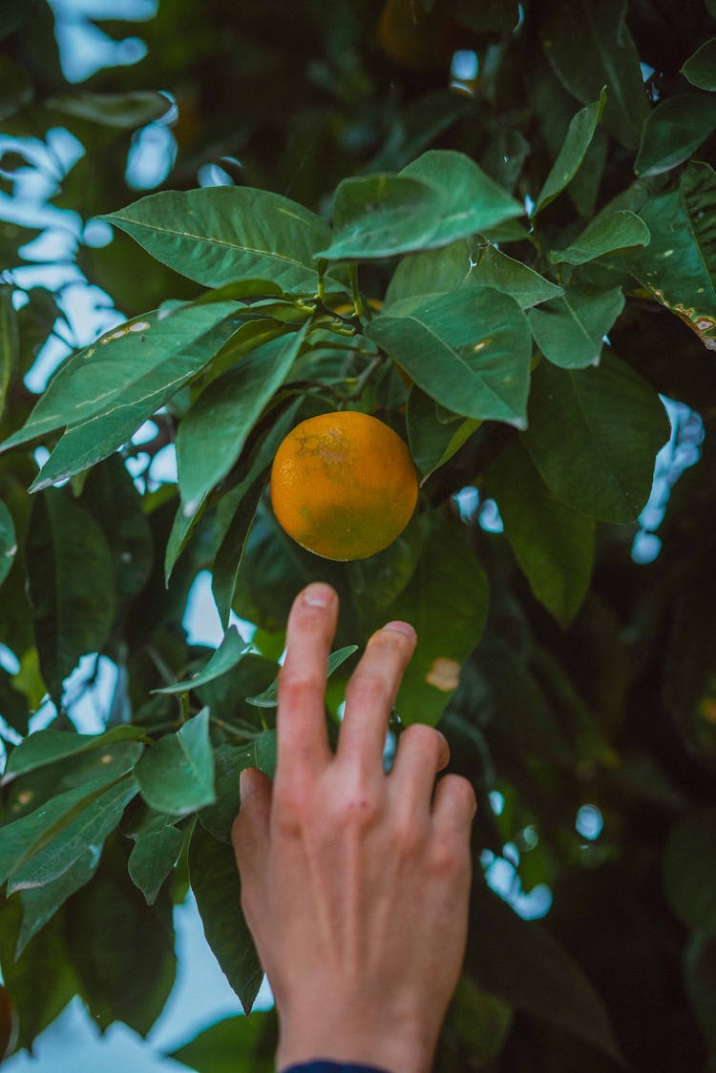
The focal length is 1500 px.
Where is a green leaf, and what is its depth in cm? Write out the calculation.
Pixel: (227, 234)
Endpoints: (101, 216), (325, 245)
Span in the image = √((325 − 101)² + (245 − 216)²) = 226 px
Physical span ≈ 10.0 cm
Depth = focal length × physical span ÷ span in the image = 1500 × 10.0 ÷ 226 = 66.4 cm
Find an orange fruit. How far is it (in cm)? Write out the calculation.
Pixel: (344, 485)
Endpoints: (312, 418), (374, 554)
Span in the image = √((374 − 312)² + (554 − 418)²) = 149 px
Physical span ≈ 6.7 cm
Depth = focal length × physical span ÷ span in the image = 1500 × 6.7 ÷ 149 = 67.4 cm
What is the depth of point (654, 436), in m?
0.695
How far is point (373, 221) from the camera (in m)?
0.587
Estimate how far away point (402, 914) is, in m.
0.558
